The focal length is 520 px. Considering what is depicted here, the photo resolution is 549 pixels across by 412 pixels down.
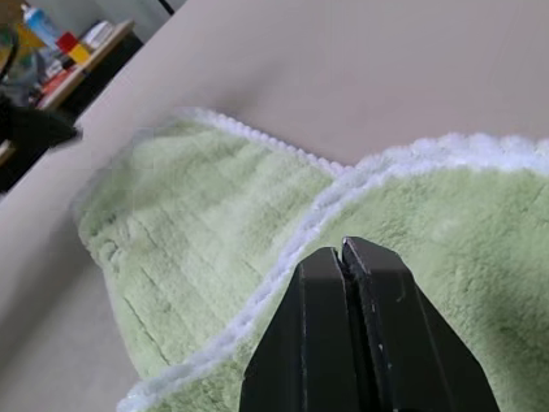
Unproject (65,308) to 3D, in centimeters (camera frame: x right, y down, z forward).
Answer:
(-11.7, 5.8, 28.9)

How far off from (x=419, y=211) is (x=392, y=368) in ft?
0.32

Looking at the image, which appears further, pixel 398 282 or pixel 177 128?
pixel 177 128

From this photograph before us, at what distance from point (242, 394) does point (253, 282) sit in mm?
127

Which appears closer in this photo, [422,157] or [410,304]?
[410,304]

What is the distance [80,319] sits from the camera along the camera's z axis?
0.27 metres

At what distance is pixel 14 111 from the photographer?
33.8cm

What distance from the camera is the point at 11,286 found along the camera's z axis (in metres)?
0.37

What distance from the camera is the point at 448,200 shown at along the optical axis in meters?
0.14

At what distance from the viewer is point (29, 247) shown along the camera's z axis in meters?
0.40

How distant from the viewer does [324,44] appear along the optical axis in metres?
0.32

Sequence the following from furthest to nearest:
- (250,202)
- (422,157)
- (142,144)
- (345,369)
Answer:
1. (142,144)
2. (250,202)
3. (422,157)
4. (345,369)

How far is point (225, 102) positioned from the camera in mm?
355

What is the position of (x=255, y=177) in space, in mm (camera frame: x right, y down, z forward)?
(-9, -14, 250)

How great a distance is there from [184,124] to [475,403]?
0.33 m

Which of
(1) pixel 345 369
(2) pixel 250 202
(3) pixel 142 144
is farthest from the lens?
(3) pixel 142 144

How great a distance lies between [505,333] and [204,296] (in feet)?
0.42

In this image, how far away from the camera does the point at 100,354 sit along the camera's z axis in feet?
0.77

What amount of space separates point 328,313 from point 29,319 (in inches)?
11.45

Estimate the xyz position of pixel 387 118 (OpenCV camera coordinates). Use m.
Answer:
(0.049, -0.037, 0.221)

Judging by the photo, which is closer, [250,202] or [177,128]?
[250,202]

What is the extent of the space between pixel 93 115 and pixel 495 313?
542 mm

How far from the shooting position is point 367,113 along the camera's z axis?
235 millimetres
